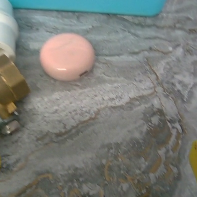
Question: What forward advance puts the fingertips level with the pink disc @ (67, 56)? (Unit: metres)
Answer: about 0.089 m

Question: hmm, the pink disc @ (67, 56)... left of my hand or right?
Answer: left

